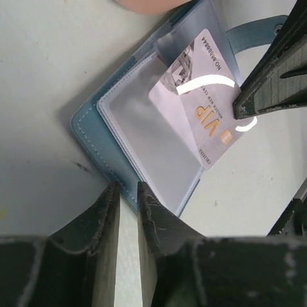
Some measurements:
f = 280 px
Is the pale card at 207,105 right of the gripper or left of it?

Right.

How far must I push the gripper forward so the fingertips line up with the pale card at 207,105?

Approx. 5.8 centimeters.

